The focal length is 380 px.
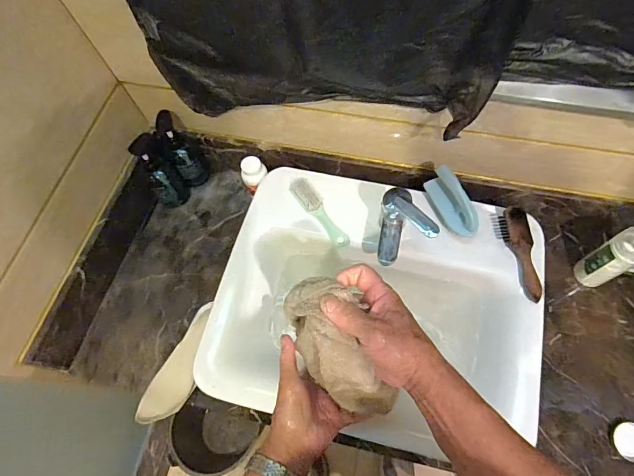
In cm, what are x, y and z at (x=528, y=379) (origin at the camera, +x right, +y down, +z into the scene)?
(33.5, 22.4, 57.8)

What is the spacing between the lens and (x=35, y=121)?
2.093 feet

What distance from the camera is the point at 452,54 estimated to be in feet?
1.572

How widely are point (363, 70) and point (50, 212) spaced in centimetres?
56.4

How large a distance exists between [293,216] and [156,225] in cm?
33.6

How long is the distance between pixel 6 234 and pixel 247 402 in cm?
45.3

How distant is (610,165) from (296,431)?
65.0 centimetres

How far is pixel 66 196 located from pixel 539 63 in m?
0.764

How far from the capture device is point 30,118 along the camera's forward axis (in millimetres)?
631

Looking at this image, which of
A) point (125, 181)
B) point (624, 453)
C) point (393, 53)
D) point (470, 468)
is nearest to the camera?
point (470, 468)

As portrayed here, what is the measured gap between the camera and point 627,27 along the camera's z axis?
417mm

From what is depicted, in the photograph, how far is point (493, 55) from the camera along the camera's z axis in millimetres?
456

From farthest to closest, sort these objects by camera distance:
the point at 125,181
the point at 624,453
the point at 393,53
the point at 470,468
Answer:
the point at 125,181 > the point at 624,453 > the point at 393,53 > the point at 470,468

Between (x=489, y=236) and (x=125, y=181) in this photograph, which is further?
(x=125, y=181)

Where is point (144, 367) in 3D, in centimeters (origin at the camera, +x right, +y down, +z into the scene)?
(-32.1, 24.4, 72.0)

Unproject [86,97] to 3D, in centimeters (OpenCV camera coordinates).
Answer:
(-40.8, -24.9, 71.8)

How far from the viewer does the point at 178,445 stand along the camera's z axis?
1.136 meters

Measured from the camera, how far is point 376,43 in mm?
503

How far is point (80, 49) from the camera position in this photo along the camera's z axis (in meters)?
0.697

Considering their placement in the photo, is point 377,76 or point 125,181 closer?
point 377,76

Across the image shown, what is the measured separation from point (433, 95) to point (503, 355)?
42.8cm

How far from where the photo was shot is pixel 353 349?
1.258 feet

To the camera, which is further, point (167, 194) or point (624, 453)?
point (167, 194)
